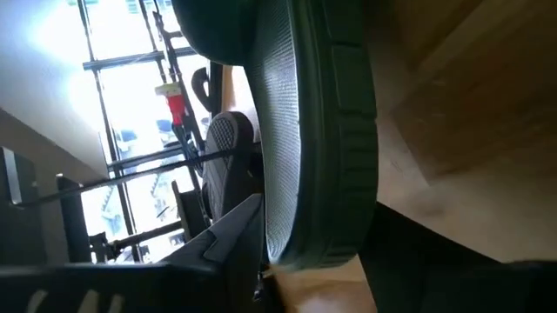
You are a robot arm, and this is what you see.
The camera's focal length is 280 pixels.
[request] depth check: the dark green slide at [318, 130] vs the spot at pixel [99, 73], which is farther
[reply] The spot at pixel [99, 73].
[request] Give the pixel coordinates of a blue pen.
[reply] No blue pen in this image.
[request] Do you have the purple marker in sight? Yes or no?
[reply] No.
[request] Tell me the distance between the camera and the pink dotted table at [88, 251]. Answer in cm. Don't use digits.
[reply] Pink dotted table not found.
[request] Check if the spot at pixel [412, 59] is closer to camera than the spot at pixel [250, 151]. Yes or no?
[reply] Yes.
